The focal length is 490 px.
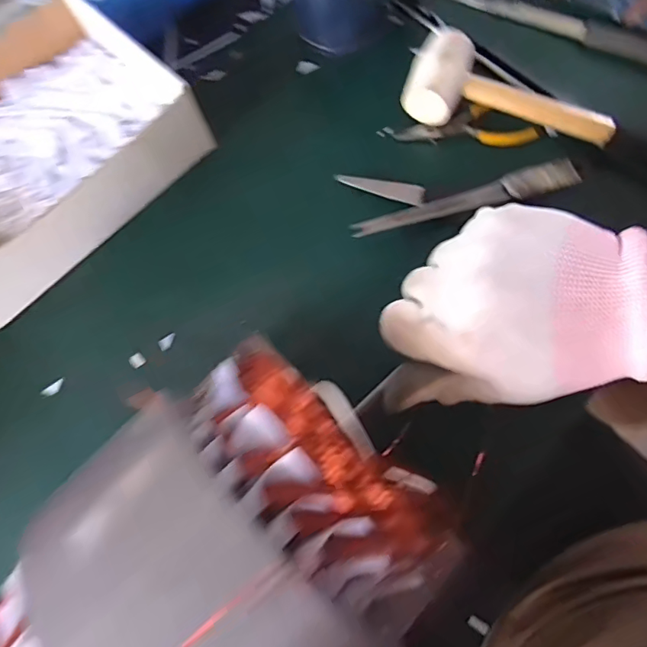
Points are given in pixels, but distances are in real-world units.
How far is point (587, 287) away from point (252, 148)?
0.365m

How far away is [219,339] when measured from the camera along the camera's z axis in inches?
19.66

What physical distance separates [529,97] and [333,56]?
0.188m

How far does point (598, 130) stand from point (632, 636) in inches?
14.66

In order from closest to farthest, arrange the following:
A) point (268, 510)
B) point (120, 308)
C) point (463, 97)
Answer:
point (268, 510), point (463, 97), point (120, 308)

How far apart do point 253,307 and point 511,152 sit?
0.292 m

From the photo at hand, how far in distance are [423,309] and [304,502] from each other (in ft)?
0.325

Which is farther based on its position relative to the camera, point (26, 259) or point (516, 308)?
point (26, 259)

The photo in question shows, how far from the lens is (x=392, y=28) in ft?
1.506

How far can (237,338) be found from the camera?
50.5 cm

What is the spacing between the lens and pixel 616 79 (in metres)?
0.427

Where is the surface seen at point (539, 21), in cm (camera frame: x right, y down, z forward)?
(21.5, -29.9, 43.9)

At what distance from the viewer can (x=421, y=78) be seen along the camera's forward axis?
386mm

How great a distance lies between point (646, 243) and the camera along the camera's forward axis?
218mm

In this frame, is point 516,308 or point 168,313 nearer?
point 516,308

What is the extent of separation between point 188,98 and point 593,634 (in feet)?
1.639

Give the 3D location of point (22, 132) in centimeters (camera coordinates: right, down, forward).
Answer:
(-25.9, -16.8, 41.6)

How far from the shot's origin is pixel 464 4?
1.505ft

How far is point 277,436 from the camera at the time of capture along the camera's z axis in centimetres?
19.7

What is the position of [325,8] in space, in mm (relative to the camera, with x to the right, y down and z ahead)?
(2, -288, 411)

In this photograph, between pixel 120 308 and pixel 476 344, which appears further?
pixel 120 308

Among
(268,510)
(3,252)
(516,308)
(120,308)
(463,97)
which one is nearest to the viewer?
(268,510)

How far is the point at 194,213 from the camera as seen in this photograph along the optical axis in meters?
0.483
